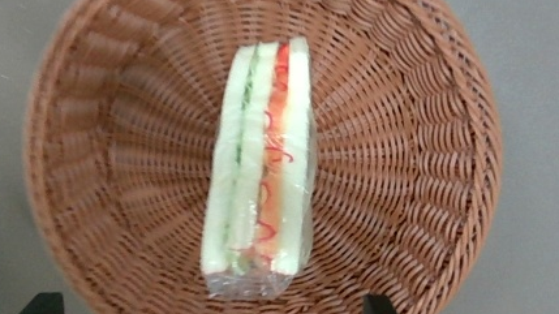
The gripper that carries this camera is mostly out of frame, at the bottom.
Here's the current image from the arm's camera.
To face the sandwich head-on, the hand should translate 2 cm to the right and 2 cm up.
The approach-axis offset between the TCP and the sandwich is 10 cm.
